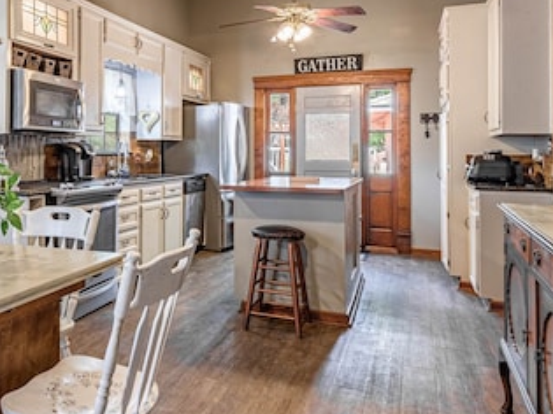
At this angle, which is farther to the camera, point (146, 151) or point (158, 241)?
point (146, 151)

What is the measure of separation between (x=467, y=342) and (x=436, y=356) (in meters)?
0.37

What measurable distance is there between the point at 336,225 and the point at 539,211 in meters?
1.39

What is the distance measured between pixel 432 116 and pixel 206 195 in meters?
2.73

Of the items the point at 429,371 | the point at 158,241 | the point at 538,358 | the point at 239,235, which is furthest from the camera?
the point at 158,241

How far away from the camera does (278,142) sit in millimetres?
6886

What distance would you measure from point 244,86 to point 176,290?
5601mm

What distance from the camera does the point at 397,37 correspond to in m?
6.38

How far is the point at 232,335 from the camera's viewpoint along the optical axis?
11.4 ft

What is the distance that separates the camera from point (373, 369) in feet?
10.4

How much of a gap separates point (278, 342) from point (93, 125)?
2481 mm

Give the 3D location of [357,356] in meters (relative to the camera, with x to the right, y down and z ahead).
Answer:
(0.43, 0.86, 3.32)

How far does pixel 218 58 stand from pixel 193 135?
4.60 feet

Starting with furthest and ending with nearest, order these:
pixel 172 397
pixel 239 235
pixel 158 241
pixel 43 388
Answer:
pixel 158 241, pixel 239 235, pixel 172 397, pixel 43 388

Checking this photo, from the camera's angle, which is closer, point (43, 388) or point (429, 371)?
point (43, 388)

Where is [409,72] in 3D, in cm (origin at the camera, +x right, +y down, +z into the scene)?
(148, -158, 638)

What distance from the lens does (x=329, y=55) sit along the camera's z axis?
258 inches

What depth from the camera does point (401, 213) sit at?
6.55 m

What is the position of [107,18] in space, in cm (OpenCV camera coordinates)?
(-156, -176, 452)

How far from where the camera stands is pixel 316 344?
3.45m

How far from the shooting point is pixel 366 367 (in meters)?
3.18

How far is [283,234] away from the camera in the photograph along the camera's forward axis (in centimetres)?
361
